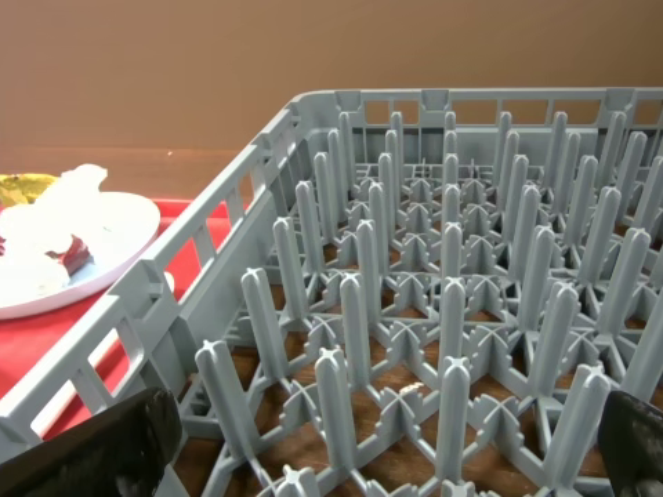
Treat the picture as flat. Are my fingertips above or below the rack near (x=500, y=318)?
Below.

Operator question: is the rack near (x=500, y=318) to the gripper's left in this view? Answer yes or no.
No.

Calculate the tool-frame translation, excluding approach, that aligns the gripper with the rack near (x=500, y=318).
Right: 79 mm and down: 103 mm.

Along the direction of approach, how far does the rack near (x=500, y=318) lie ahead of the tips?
192 mm.

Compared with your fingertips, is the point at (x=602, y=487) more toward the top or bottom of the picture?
Bottom.

